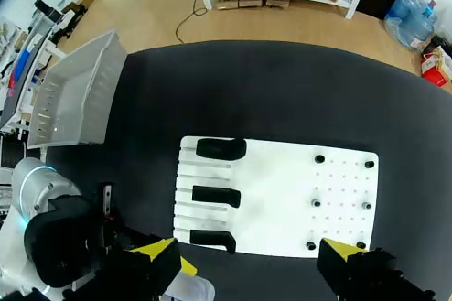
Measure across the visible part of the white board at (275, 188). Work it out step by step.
Actual span ≈ 15.4 cm
Opposite edges: (270, 254), (280, 143)
Span in pixels = √((280 - 270)² + (254 - 143)²) = 111 px
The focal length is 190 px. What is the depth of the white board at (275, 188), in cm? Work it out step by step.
Distance from the camera = focal length × actual span / span in pixels = 190 × 15.4 / 111 = 26.4 cm
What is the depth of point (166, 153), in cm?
27.8
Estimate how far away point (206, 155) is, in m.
0.242
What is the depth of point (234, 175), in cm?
26.1
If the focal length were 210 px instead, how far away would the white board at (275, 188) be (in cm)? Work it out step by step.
Distance from the camera = focal length × actual span / span in pixels = 210 × 15.4 / 111 = 29.1 cm
